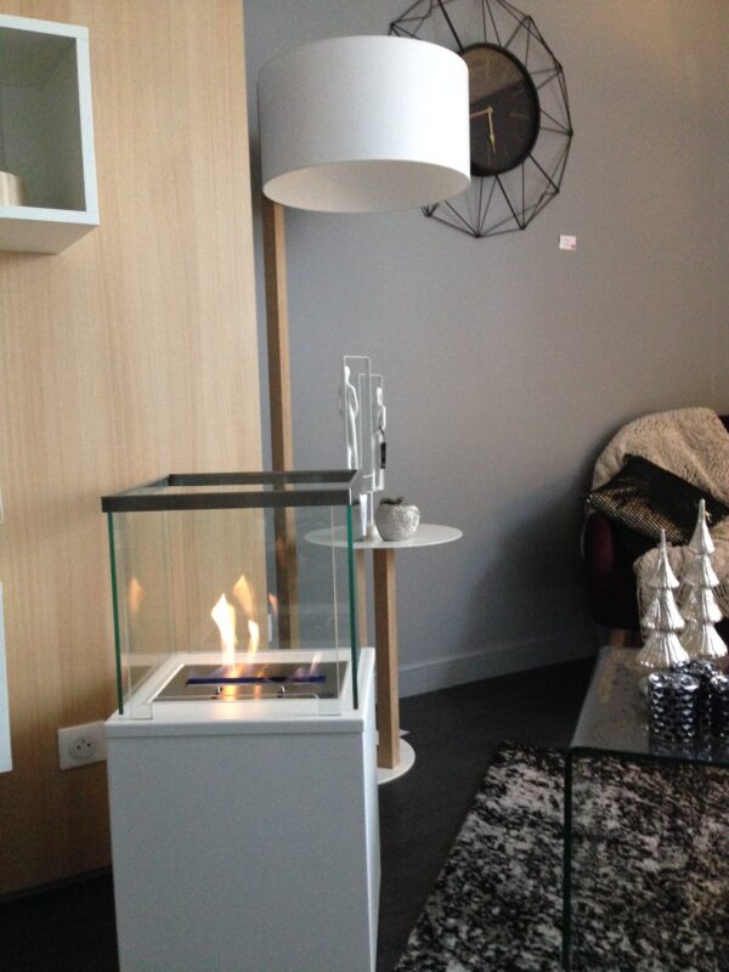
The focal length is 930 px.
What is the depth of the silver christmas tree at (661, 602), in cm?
172.1
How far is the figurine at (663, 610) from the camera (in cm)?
172.1
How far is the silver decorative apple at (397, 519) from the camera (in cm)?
239.7
